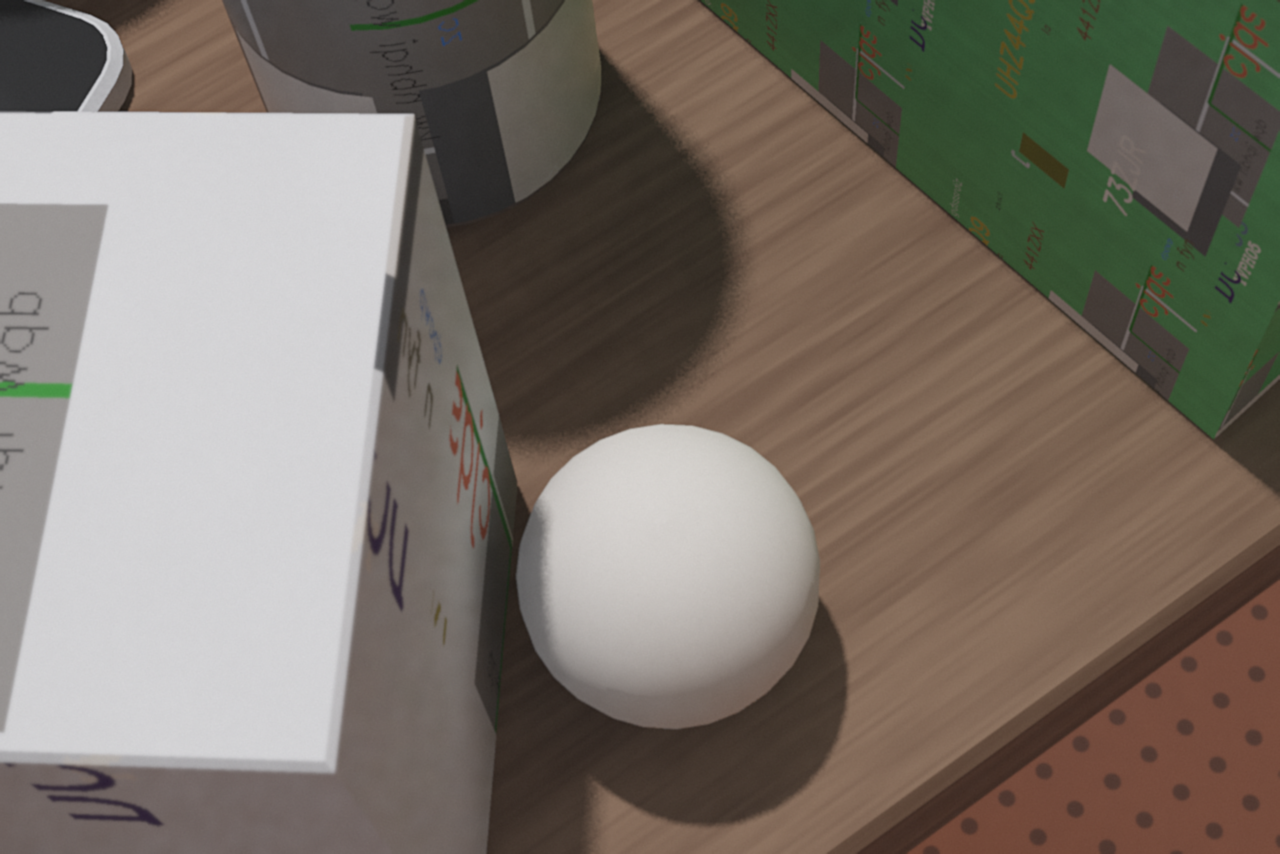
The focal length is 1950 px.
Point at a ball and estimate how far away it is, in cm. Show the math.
Location: (668, 576)
Opposite edges: (658, 727), (677, 425)
Size in pixels = √((677 − 658)² + (727 − 425)²) = 303 px
True size ≈ 3.9 cm
Depth = focal length × true size ÷ size in pixels = 1950 × 3.9 ÷ 303 = 25.1 cm
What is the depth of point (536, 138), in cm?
29.1
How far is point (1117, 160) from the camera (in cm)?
25.3
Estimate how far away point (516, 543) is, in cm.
28.2
